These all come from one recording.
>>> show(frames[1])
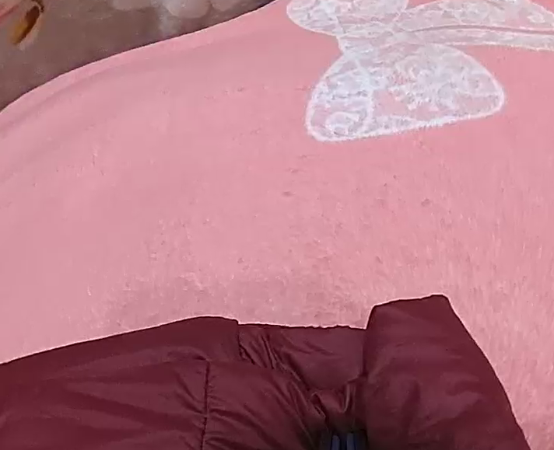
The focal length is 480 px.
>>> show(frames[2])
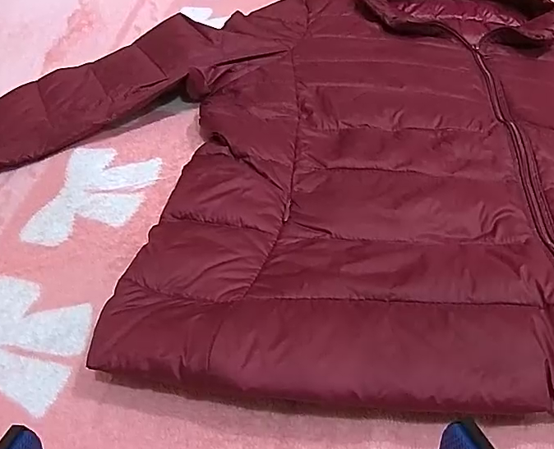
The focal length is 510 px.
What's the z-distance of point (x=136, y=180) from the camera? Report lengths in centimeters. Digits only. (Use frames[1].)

26.3

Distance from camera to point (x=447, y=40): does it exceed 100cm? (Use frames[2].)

no

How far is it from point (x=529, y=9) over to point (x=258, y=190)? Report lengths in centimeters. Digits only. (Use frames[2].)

44.9

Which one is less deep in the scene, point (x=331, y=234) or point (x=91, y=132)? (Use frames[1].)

point (x=331, y=234)

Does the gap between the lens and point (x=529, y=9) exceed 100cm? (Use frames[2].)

no

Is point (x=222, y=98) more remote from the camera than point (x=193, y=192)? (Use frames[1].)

yes

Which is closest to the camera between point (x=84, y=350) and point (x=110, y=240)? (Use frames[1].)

point (x=84, y=350)

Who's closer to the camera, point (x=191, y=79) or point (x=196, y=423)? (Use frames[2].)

point (x=196, y=423)

